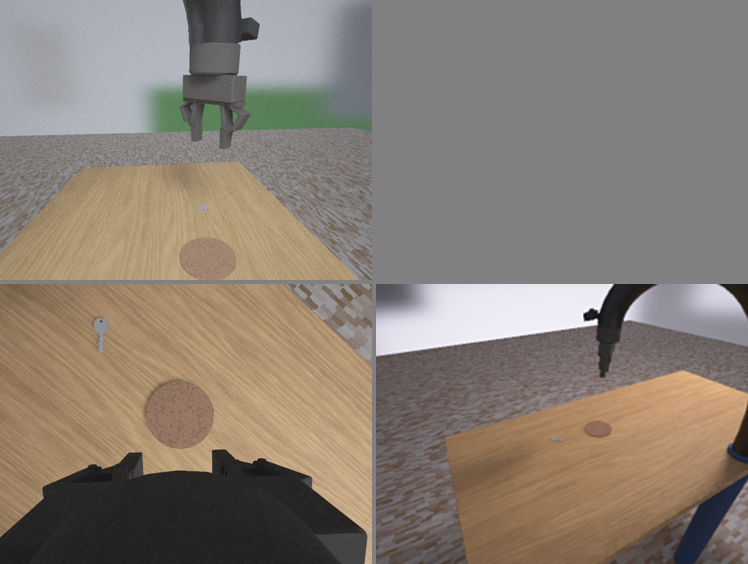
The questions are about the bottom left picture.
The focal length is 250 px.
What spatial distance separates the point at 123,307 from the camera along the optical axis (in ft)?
1.171

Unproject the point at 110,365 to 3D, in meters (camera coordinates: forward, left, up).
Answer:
(0.370, 0.114, 0.088)

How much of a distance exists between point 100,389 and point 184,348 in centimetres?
14.2

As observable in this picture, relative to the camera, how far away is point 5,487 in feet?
1.320

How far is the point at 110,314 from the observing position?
0.359 m

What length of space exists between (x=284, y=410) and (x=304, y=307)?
14.9 cm

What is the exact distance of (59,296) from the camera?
13.96 inches

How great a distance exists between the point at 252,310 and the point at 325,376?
145 millimetres

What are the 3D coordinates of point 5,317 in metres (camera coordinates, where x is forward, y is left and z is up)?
(0.359, 0.269, 0.158)

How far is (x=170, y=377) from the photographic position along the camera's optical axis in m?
0.373

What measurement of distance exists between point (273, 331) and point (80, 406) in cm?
31.2

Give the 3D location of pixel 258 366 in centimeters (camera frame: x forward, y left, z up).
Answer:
(37.0, -10.8, 8.5)

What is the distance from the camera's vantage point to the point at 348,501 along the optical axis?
40.4cm

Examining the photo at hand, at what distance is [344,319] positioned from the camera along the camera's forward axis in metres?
1.018

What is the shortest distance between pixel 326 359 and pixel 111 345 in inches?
12.57

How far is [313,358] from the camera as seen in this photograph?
0.369 metres

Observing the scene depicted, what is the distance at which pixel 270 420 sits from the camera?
38.3 centimetres
